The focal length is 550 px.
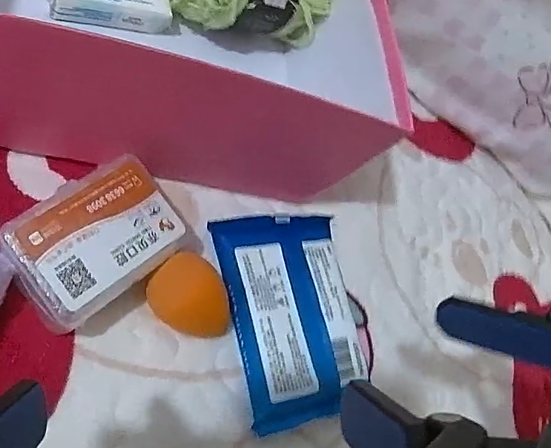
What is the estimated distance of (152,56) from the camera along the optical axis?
8.37 inches

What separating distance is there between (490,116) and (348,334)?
278 mm

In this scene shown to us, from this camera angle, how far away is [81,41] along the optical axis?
199 mm

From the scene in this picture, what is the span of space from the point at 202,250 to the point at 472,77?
29.5cm

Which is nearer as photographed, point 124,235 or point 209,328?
point 124,235

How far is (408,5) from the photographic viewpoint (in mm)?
423

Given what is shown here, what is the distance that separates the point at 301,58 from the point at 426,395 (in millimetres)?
253

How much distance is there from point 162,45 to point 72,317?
0.199m

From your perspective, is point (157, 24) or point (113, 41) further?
point (157, 24)

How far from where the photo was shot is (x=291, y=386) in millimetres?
289

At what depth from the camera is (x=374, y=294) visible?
0.369m

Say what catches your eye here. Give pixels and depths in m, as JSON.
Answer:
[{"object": "orange label", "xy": [93, 247], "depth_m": 0.250}, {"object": "orange egg-shaped sponge", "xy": [186, 295], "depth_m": 0.274}, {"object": "blue packet", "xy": [286, 321], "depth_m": 0.305}, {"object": "pink box", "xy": [108, 84], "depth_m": 0.227}]

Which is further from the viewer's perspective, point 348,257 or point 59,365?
point 348,257

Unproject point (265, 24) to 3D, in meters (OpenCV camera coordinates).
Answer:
(-0.004, -0.137, 0.365)

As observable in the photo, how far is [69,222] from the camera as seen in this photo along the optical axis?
0.247 meters

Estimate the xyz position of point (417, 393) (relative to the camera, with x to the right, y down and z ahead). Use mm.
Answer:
(100, 113, 359)

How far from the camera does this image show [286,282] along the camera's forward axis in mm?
317

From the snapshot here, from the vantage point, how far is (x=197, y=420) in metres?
0.274
